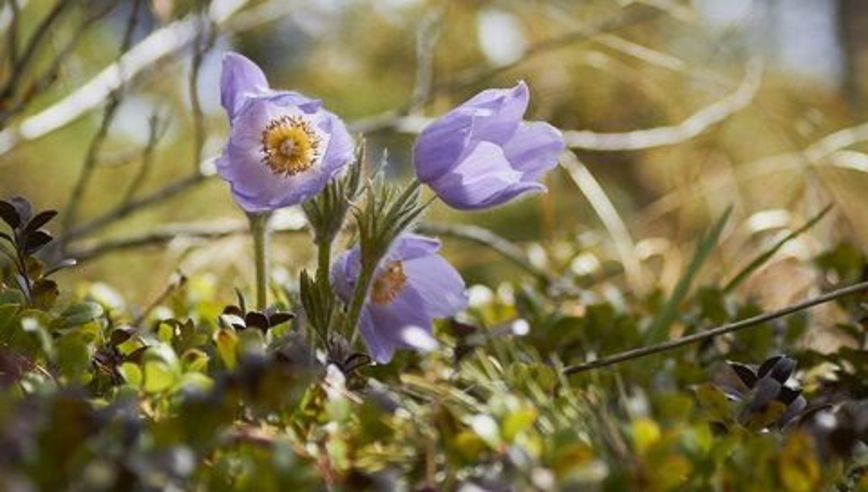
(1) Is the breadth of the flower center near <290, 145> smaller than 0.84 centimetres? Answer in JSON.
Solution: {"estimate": false}
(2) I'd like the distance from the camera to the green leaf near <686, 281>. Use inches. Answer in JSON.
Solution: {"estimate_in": 28.3}
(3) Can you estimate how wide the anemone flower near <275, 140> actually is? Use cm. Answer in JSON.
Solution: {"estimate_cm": 5.5}
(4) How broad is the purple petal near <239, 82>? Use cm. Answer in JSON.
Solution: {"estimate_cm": 1.5}
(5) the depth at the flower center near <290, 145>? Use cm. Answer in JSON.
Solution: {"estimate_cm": 64.1}
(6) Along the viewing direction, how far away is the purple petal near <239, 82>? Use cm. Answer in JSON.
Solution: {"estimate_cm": 62.5}
